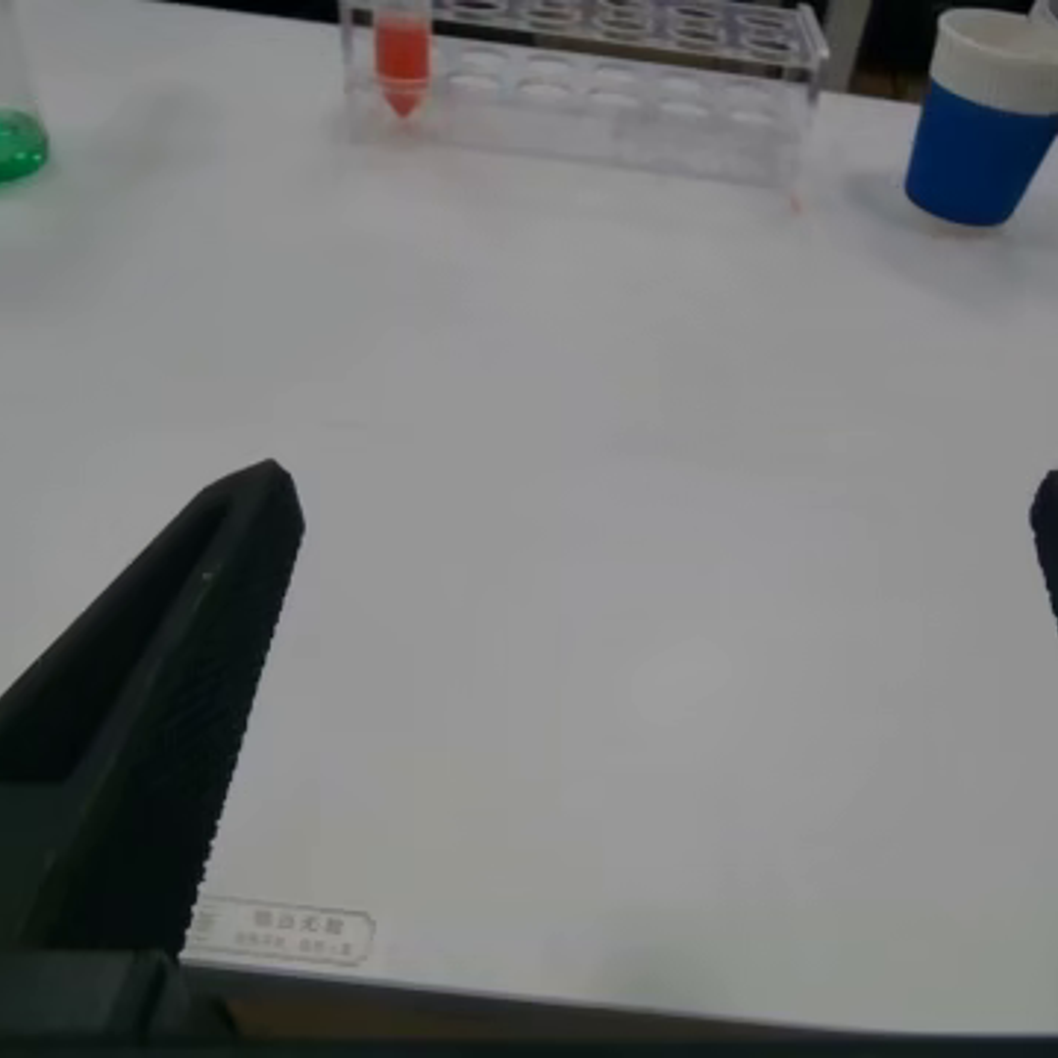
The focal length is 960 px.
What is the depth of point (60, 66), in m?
0.526
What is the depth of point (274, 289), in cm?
39.5
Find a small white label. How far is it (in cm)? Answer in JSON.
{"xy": [239, 927], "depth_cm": 21.4}
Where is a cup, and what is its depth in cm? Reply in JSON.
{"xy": [1009, 77], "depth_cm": 43.8}
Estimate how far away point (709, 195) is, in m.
0.499
